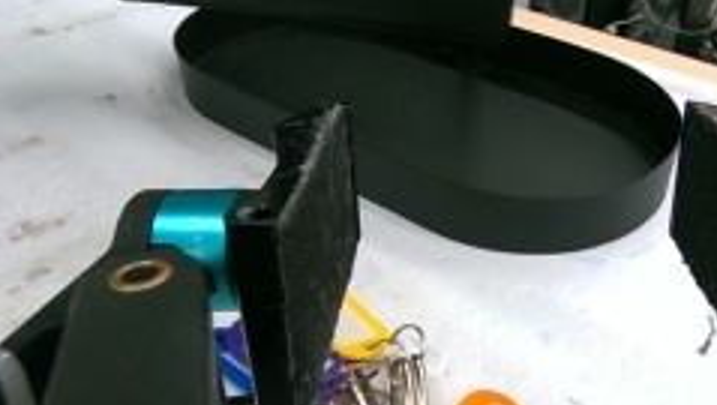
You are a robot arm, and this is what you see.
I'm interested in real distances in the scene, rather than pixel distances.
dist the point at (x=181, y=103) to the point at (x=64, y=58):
104 mm.
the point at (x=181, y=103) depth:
384 mm.
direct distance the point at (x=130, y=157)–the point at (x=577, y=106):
237 mm.
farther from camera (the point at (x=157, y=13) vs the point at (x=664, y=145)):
The point at (x=157, y=13).
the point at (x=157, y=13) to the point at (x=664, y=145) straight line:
363 mm.
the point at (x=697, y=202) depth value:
99 mm.
